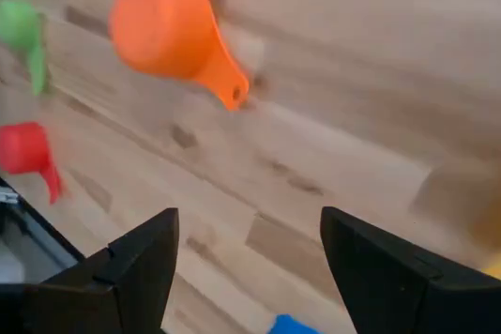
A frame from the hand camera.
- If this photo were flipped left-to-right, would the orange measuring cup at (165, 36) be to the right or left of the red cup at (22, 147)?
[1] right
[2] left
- [2]
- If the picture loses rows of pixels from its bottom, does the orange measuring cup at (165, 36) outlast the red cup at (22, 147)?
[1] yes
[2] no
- [1]
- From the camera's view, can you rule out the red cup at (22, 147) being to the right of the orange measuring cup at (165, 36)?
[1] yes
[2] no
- [1]
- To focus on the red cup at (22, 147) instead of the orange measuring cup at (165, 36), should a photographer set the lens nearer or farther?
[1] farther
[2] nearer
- [1]
